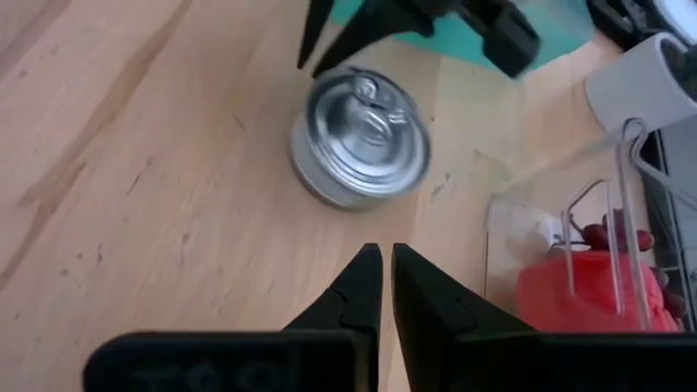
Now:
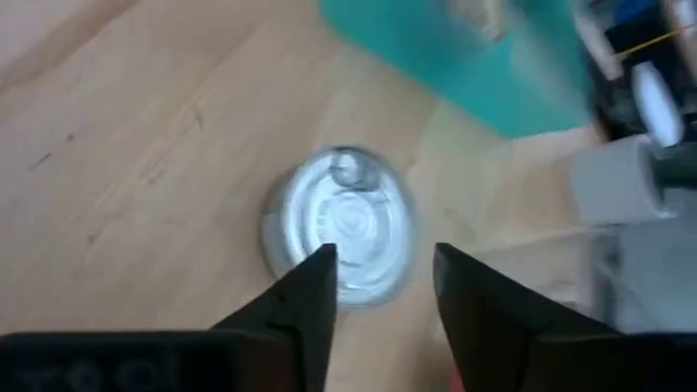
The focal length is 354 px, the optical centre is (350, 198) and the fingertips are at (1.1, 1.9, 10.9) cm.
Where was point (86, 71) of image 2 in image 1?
[145, 107]
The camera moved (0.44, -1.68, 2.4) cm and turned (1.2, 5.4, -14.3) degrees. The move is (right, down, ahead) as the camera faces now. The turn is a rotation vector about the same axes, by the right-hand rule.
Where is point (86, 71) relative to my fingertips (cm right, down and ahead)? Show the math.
Match in image 1: (145, 107)
Lens distortion: small
Without the rotation = (145, 107) rotated by (-1.2, -5.4, 14.3) degrees = (130, 55)
Parallax in x = 130 − 86 = 44 px
Pixels from centre = 130 − 350 = -220 px
Depth = (focal length × move right − pixels from centre × move ahead) ÷ parallax = (354 × 0.44 − (-220) × 2.4) ÷ 44 = (155.76 − (-528)) ÷ 44 = 683.76 ÷ 44 = 15.5 cm
Right of the camera ≈ -11.7 cm
Down from the camera ≈ -5.7 cm
Offset = (right, down, depth) − fingertips = (-11.7, -5.7, 15.5) − (1.1, 1.9, 10.9) = (-12.8, -7.6, 4.6) cm
Would the fingertips close on that exact spot? no
